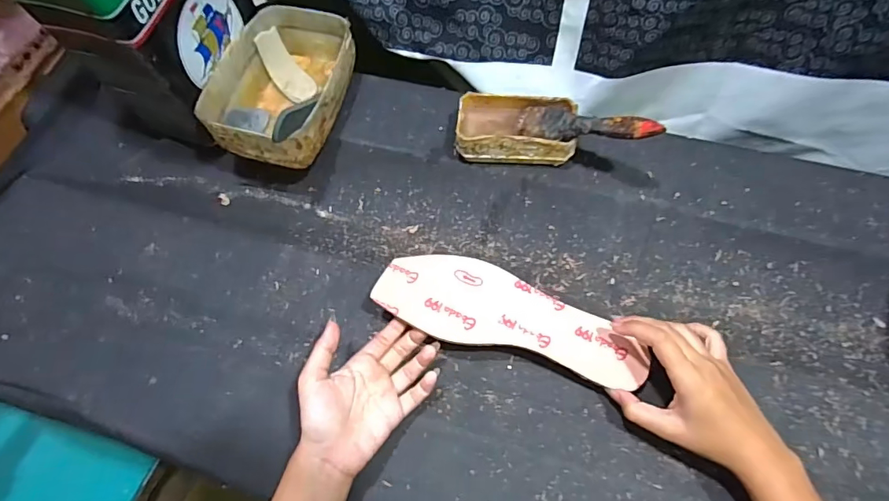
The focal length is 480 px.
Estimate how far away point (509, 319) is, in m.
0.419
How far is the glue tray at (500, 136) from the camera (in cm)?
52.2
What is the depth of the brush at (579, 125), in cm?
47.8
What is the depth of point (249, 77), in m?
0.486
